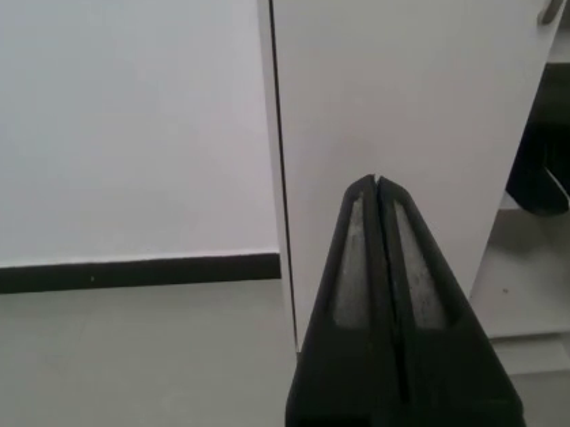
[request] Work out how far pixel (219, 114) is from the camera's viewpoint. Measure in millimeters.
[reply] 680 millimeters
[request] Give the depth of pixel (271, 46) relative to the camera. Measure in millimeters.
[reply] 341 millimeters
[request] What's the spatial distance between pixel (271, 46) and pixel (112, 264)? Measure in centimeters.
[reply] 65.2 centimeters
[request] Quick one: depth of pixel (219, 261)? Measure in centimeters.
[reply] 87.0 centimeters
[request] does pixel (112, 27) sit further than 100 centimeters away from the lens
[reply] no
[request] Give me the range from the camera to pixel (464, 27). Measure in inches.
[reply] 13.2 inches
